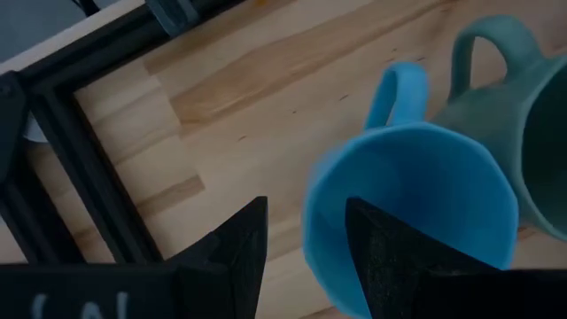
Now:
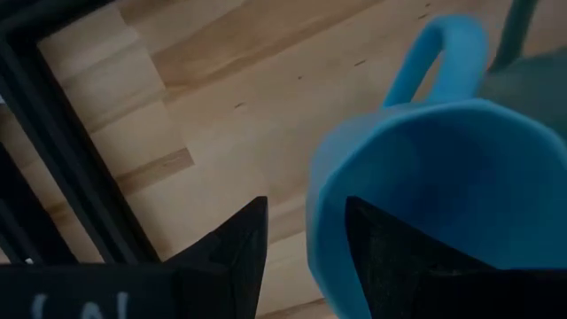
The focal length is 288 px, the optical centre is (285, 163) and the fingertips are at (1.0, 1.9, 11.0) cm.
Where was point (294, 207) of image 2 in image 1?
[292, 226]
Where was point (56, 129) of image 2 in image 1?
[88, 163]
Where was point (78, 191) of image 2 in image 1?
[104, 215]
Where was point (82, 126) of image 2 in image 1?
[109, 160]
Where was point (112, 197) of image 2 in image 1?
[133, 220]
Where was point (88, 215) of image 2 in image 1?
[112, 236]
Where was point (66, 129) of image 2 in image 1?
[97, 162]
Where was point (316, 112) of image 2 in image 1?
[308, 140]
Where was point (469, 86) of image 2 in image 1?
[418, 112]
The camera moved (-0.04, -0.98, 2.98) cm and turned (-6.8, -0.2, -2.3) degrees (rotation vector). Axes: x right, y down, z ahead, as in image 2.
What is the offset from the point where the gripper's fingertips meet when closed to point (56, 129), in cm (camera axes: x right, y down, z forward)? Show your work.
In image 1: (88, 163)
Lens distortion: small
Without the rotation = (88, 163) rotated by (6.8, 0.2, 2.3) degrees = (89, 121)
Shift in x = 89 - 56 = 33 px
Pixels from centre = 89 - 285 = -196 px
Depth = (focal length × move right - pixels from centre × move ahead) / shift = (288 × (-0.04) - (-196) × 2.98) / 33 = (-11.52 - (-584.08)) / 33 = 572.56 / 33 = 17.4 cm
Right of the camera ≈ -14.1 cm
Down from the camera ≈ -2.0 cm
From the fingertips = (right, down, depth) - fingertips = (-14.1, -2.0, 17.4) - (1.0, 1.9, 11.0) = (-15.1, -3.9, 6.4) cm
Between the fingers? no
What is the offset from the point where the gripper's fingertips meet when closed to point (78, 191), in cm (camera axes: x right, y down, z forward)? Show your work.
In image 1: (104, 215)
Lens distortion: small
Without the rotation = (104, 215) rotated by (6.8, 0.2, 2.3) degrees = (106, 173)
Shift in x = 106 - 78 = 28 px
Pixels from centre = 106 - 285 = -179 px
Depth = (focal length × move right - pixels from centre × move ahead) / shift = (288 × (-0.04) - (-179) × 2.98) / 28 = (-11.52 - (-533.42)) / 28 = 521.9 / 28 = 18.6 cm
Right of the camera ≈ -13.6 cm
Down from the camera ≈ 1.9 cm
From the fingertips = (right, down, depth) - fingertips = (-13.6, 1.9, 18.6) - (1.0, 1.9, 11.0) = (-14.6, 0.0, 7.6) cm
Between the fingers? no
